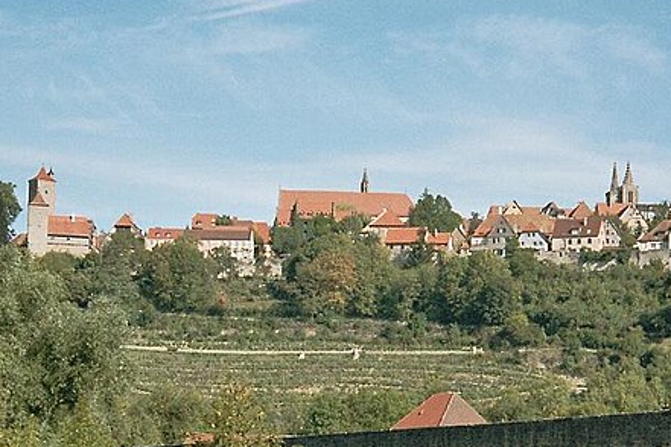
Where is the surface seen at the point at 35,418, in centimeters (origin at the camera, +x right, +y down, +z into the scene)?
(-773, 507, 3533)

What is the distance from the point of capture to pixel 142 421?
5366cm

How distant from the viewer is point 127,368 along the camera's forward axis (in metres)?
39.0

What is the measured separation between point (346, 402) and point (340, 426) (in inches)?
111

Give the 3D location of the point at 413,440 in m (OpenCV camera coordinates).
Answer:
(1.95, 5.45, 33.93)

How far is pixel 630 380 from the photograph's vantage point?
71.5m

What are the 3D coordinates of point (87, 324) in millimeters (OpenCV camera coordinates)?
(-6774, 2792, 37546)

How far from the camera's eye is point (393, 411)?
66.8 metres

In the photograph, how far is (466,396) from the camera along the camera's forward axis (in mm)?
77185

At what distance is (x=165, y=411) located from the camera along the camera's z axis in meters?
56.9

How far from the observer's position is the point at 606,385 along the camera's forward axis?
74.2 metres

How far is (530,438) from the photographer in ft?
98.5

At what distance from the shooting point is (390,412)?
6646 centimetres
